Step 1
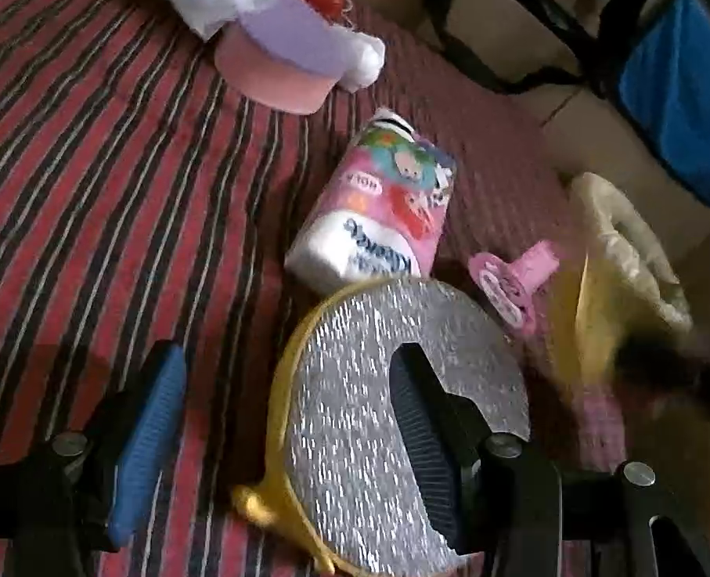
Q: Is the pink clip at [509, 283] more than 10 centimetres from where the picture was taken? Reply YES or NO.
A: YES
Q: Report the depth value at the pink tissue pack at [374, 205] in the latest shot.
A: The distance from the camera to the pink tissue pack at [374, 205] in the latest shot comes out to 19.0 centimetres.
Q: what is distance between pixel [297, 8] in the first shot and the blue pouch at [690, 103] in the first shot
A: Between pixel [297, 8] in the first shot and the blue pouch at [690, 103] in the first shot, the distance is 50.9 centimetres.
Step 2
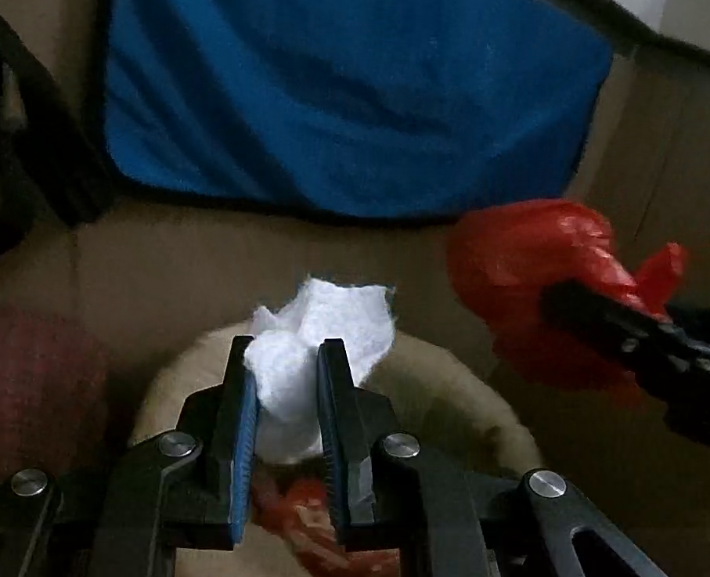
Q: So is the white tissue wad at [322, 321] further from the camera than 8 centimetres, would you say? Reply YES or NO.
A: YES
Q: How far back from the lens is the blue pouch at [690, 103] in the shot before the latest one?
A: In camera coordinates, the blue pouch at [690, 103] in the shot before the latest one has a depth of 46.0 centimetres.
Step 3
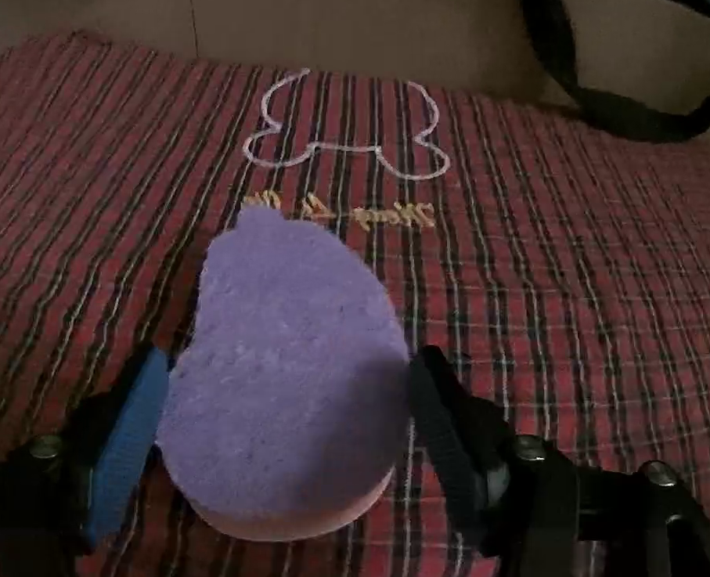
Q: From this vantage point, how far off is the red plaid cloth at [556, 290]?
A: Measured from the camera, the red plaid cloth at [556, 290] is 19.4 centimetres away.
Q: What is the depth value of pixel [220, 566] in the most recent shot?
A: The picture puts pixel [220, 566] in the most recent shot at a depth of 11.5 centimetres.
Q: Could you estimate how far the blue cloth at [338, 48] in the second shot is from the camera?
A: The range from the camera to the blue cloth at [338, 48] in the second shot is 22.8 centimetres.
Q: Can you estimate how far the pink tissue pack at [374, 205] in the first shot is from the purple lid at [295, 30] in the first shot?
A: The pink tissue pack at [374, 205] in the first shot lies at a distance from the purple lid at [295, 30] in the first shot of about 11.0 centimetres.
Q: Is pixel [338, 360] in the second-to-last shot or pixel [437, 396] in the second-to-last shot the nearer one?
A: Between pixel [338, 360] in the second-to-last shot and pixel [437, 396] in the second-to-last shot, the one more in the foreground is pixel [338, 360] in the second-to-last shot.
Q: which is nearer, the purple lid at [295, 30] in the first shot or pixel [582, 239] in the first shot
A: Checking the purple lid at [295, 30] in the first shot against pixel [582, 239] in the first shot, the one with less depth is the purple lid at [295, 30] in the first shot.
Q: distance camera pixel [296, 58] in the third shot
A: From where the picture was taken, pixel [296, 58] in the third shot is about 29.4 centimetres away.
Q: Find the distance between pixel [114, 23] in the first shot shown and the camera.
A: Pixel [114, 23] in the first shot shown sits 19.1 centimetres from the camera.
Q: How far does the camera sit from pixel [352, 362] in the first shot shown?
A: The range from the camera to pixel [352, 362] in the first shot shown is 14.4 centimetres.
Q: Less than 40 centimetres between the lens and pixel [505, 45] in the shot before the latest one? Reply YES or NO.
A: YES
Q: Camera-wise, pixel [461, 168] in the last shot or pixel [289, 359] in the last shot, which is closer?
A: Out of pixel [461, 168] in the last shot and pixel [289, 359] in the last shot, closest to the camera is pixel [289, 359] in the last shot.
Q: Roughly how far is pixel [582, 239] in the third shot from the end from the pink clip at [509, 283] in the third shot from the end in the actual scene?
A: The direct distance between pixel [582, 239] in the third shot from the end and the pink clip at [509, 283] in the third shot from the end works out to 26.3 centimetres.
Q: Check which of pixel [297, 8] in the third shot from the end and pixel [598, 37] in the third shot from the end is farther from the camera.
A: Between pixel [297, 8] in the third shot from the end and pixel [598, 37] in the third shot from the end, the more distant from the lens is pixel [598, 37] in the third shot from the end.
